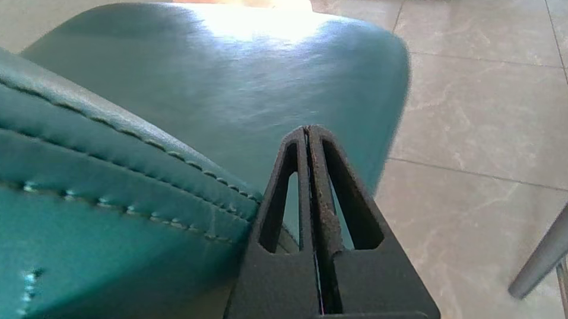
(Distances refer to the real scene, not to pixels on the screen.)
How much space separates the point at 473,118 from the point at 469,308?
0.64 m

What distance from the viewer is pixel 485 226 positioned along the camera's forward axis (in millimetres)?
932

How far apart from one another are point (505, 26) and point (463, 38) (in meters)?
0.22

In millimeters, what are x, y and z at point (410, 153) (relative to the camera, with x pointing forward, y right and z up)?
(1113, 369, 17)

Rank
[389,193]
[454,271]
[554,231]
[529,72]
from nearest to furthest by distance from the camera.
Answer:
[554,231], [454,271], [389,193], [529,72]

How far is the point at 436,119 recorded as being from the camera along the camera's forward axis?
1.21 meters

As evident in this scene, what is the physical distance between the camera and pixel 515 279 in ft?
2.60

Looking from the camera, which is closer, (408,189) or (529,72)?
(408,189)

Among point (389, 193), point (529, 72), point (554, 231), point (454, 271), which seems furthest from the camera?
point (529, 72)

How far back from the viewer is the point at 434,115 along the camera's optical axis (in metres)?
1.23

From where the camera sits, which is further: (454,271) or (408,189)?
(408,189)

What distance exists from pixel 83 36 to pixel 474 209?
3.066ft

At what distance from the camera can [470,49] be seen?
1.49m

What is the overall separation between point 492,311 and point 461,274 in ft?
0.29

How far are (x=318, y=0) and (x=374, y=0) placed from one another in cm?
27.6

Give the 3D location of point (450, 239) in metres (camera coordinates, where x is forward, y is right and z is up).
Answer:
(0.910, 0.396, -0.190)

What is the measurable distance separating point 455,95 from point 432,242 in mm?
615

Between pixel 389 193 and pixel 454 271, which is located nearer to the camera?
pixel 454 271

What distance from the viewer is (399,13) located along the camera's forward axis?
1733 mm

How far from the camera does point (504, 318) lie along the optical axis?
2.551ft

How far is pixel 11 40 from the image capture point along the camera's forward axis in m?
0.61

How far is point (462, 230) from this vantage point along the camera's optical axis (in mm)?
924

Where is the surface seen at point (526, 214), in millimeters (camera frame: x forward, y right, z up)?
(948, 601, -137)
